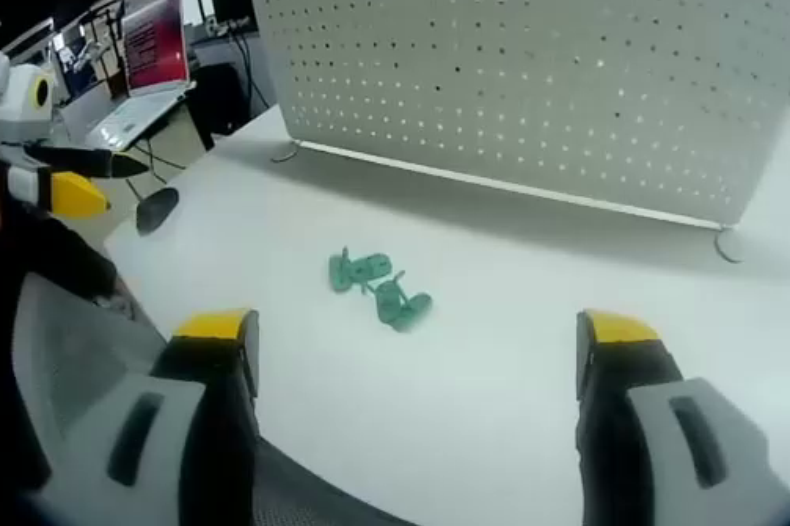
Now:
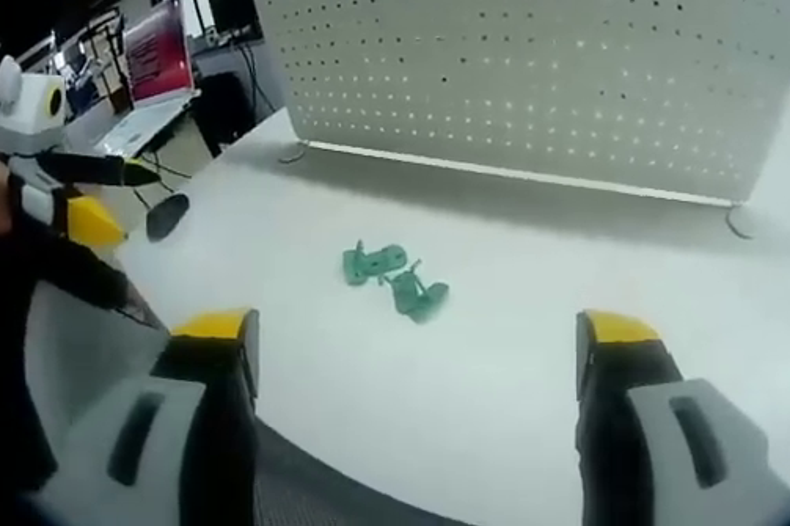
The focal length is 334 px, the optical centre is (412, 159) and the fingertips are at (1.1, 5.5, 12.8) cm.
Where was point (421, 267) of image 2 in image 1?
[404, 277]
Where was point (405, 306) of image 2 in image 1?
[388, 316]
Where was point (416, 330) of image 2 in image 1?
[401, 339]
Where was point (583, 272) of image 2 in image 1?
[567, 290]
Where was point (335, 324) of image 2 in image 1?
[322, 330]
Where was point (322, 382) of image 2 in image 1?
[307, 387]
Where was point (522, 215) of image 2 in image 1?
[509, 229]
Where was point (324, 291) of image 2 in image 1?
[311, 295]
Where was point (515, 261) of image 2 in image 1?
[500, 275]
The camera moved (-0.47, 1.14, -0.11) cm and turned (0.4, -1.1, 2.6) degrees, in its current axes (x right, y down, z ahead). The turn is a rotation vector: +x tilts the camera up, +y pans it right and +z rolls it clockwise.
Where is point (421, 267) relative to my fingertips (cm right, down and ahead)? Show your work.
In image 1: (404, 277)
Lens distortion: too large to triangulate
Depth ≈ 32.2 cm
Right of the camera ≈ 0.9 cm
Down from the camera ≈ 10.8 cm
Offset = (right, down, depth) − fingertips = (0.9, 10.8, 32.2) − (1.1, 5.5, 12.8) = (-0.2, 5.3, 19.4) cm
Between the fingers? no
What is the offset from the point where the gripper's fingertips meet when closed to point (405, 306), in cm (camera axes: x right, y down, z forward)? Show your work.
In image 1: (388, 316)
Lens distortion: too large to triangulate
Depth ≈ 27.9 cm
Right of the camera ≈ -0.6 cm
Down from the camera ≈ 13.2 cm
Offset = (right, down, depth) − fingertips = (-0.6, 13.2, 27.9) − (1.1, 5.5, 12.8) = (-1.7, 7.7, 15.1) cm
Between the fingers? no
